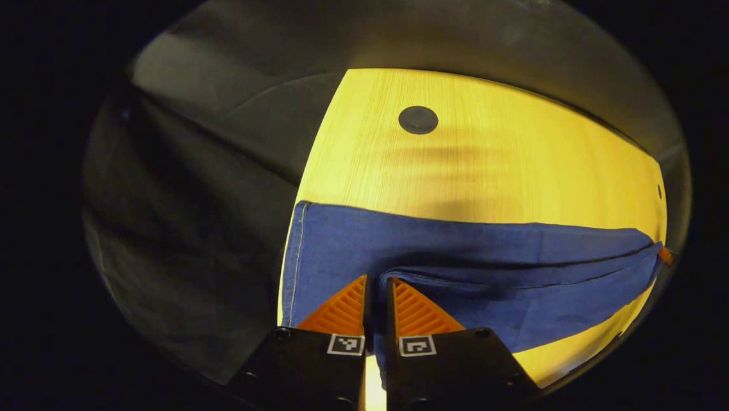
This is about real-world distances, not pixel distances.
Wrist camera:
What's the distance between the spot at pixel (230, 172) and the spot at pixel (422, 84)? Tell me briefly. Best guess: 20.4 inches.
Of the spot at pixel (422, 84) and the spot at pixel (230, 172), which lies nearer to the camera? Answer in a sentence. Pretty sure it's the spot at pixel (422, 84).
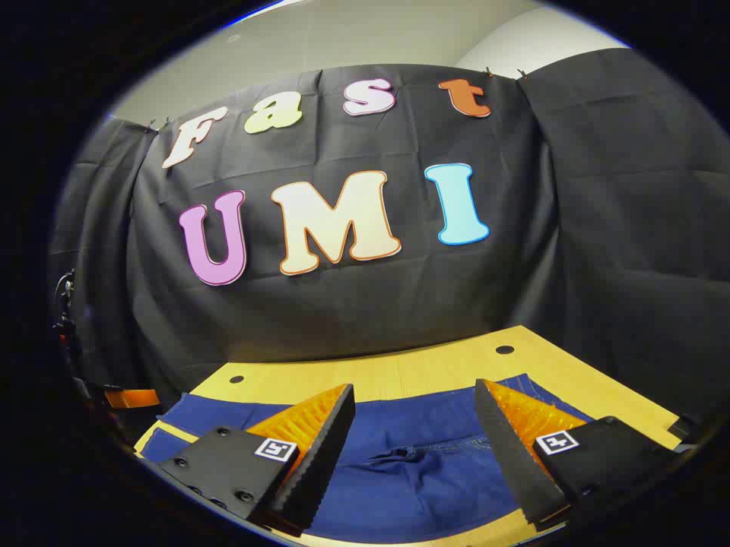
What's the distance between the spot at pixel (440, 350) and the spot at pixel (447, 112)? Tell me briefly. Best guess: 37.5 inches.
